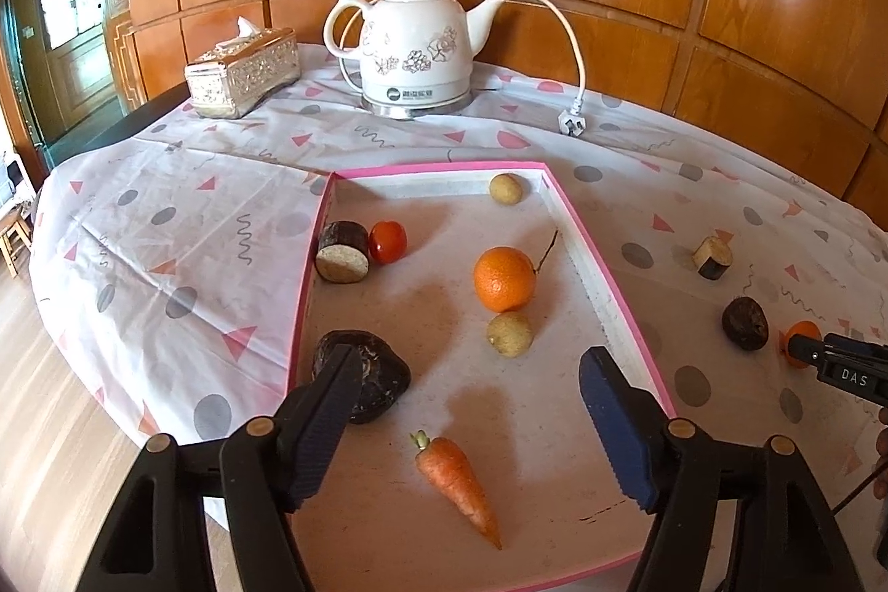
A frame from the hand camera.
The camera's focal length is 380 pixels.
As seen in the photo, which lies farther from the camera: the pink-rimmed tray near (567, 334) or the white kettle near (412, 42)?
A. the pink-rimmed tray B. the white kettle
B.

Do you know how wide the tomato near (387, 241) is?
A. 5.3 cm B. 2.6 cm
B.

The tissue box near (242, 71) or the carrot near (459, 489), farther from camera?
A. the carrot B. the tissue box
B.

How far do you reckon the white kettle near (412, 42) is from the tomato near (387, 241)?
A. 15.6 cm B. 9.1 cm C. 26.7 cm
C.

